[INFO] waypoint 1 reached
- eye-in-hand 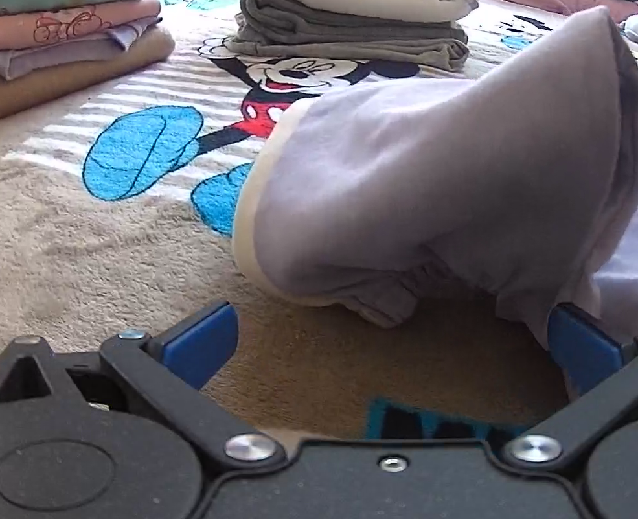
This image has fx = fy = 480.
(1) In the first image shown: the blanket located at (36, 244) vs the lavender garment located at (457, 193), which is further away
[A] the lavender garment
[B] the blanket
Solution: [B]
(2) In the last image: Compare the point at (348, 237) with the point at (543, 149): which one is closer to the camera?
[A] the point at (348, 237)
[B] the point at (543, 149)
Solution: [B]
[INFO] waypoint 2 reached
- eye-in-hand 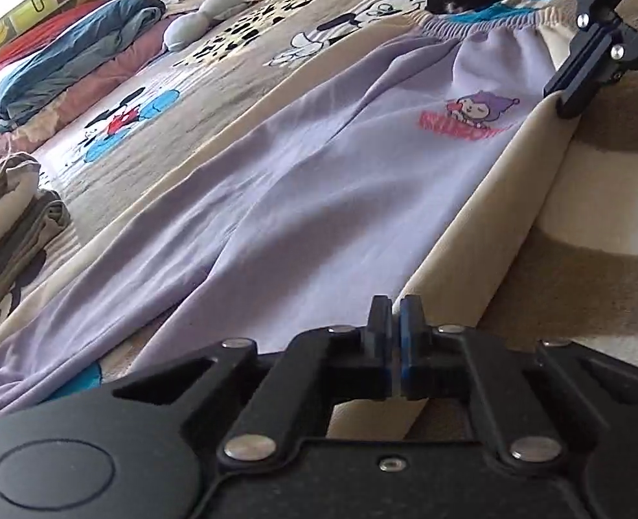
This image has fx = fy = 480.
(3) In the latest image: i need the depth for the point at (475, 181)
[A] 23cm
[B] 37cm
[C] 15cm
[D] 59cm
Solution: [A]
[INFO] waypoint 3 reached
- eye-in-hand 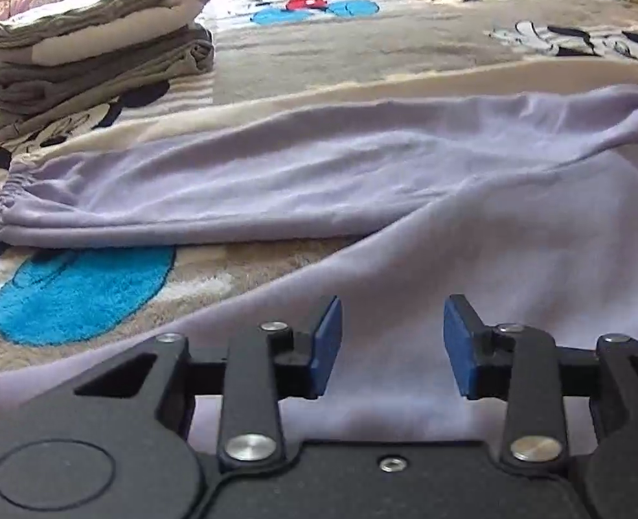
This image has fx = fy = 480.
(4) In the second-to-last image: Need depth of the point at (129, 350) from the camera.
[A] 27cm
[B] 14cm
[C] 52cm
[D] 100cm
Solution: [A]
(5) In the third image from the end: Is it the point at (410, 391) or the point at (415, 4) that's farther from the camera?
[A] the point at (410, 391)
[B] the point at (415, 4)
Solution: [B]
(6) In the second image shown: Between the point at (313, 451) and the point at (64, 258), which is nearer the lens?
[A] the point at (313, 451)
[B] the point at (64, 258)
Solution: [A]
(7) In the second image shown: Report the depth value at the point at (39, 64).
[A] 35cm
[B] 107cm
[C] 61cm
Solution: [B]
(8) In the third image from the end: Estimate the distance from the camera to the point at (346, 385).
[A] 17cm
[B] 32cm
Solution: [A]
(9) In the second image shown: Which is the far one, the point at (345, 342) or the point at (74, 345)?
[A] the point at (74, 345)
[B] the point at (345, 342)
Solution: [A]
